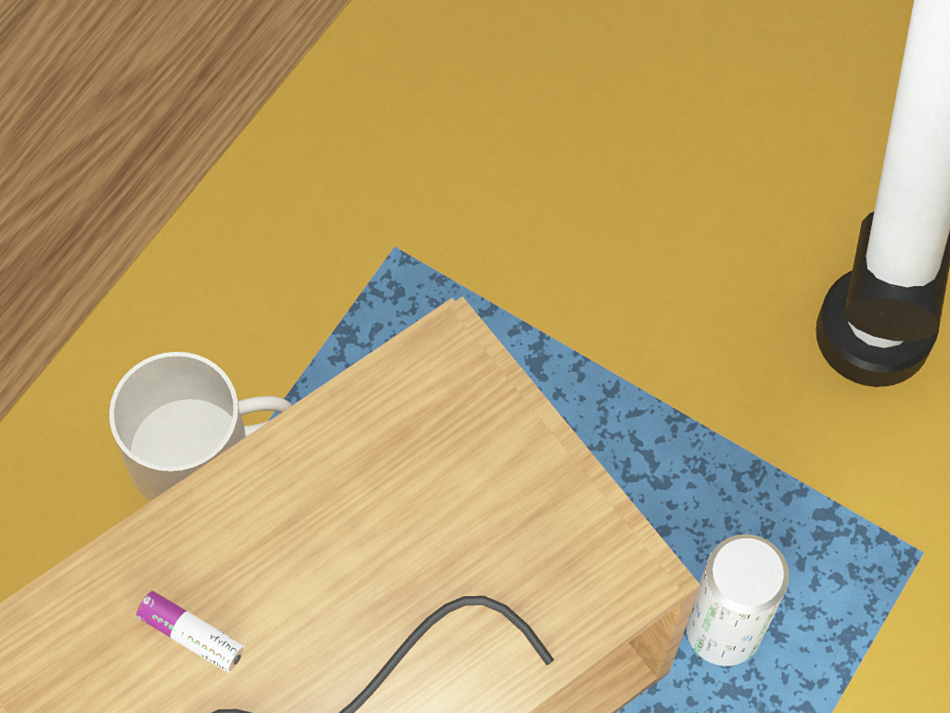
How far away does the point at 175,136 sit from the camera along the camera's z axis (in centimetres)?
261.9

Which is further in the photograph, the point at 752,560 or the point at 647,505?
the point at 647,505

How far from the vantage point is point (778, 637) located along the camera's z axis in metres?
1.453

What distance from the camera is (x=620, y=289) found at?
1.559 metres

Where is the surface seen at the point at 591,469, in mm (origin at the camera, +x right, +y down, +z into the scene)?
(71, 69, 1283)

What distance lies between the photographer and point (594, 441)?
1510 mm

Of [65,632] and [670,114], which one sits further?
[670,114]

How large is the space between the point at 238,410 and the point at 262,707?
0.274 m

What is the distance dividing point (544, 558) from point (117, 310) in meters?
0.449

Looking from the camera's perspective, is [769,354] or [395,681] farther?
[769,354]

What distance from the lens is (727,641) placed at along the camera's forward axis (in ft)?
4.542

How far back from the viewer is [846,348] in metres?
1.503

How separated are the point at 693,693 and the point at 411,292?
361 millimetres

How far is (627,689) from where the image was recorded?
1426 mm

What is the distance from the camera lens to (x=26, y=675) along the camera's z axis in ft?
4.034

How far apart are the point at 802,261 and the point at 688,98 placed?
6.35 inches

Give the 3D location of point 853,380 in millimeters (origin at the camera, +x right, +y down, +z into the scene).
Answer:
(276, 17, 1523)

